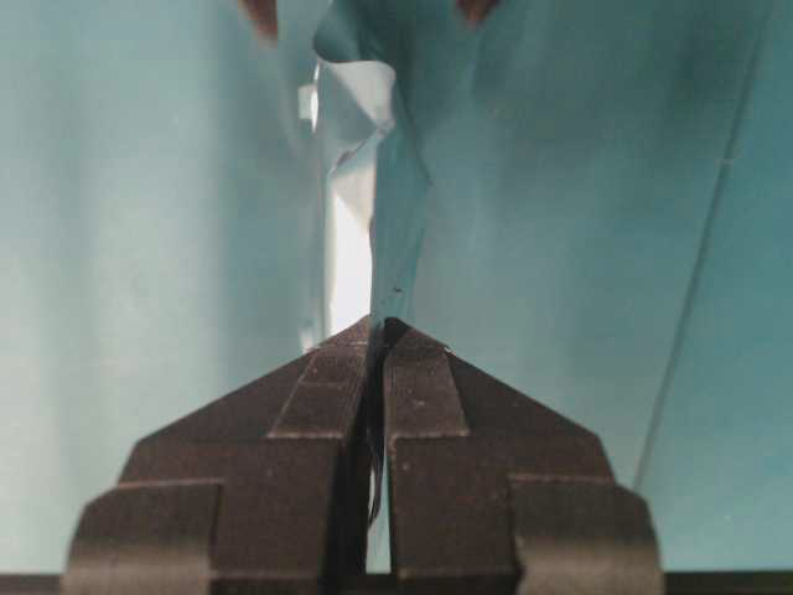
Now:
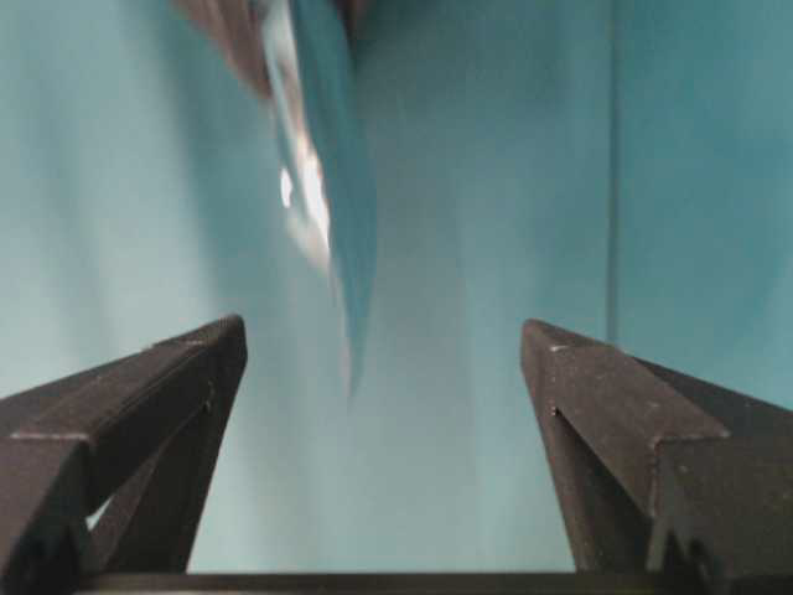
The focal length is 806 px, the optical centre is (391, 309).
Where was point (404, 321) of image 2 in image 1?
hidden
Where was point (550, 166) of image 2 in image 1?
[616, 299]
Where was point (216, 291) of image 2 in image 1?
[223, 373]
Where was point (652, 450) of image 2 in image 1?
on the gripper
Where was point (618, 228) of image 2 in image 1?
[671, 370]
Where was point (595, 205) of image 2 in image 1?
[653, 343]
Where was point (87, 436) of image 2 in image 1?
on the gripper
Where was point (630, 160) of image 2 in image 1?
[701, 304]
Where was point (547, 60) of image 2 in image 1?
[640, 190]
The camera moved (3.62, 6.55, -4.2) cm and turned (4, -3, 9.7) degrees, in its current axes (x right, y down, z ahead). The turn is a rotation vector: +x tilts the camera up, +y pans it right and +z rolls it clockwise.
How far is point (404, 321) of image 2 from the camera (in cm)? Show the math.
Match in image 1: hidden, so can't triangulate
Estimated depth ≈ 38.5 cm
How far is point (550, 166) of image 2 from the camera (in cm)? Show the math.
Match in image 1: (616, 299)
Lens distortion: small
Without the rotation = (616, 299) rotated by (-4, 3, -9.7) degrees = (662, 313)
Parallax in y = 313 − 166 = 147 px
Pixels from centre = 313 − 309 = 4 px
Depth = (focal length × move down − pixels from centre × move ahead) / parallax = (806 × 6.55 − 4 × (-4.2)) / 147 = (5279.3 − (-16.8)) / 147 = 5296.1 / 147 = 36.0 cm
